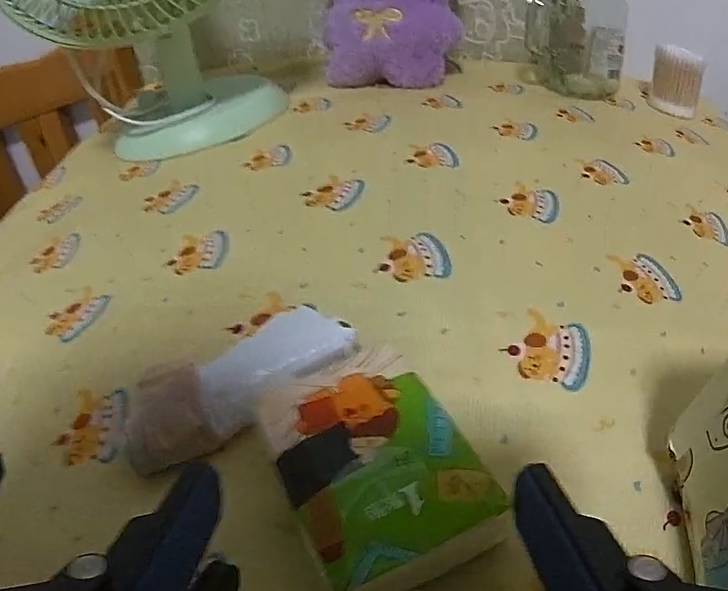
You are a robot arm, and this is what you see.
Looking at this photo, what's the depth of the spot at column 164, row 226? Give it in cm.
28.1 centimeters
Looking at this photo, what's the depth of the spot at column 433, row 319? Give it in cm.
20.1 centimeters
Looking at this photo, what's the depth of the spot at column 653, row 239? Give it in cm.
23.4 centimeters
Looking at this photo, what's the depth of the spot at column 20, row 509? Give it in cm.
14.2 centimeters
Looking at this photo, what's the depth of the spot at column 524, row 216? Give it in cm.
25.5 centimeters
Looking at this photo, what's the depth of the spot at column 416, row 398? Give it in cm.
14.0 centimeters
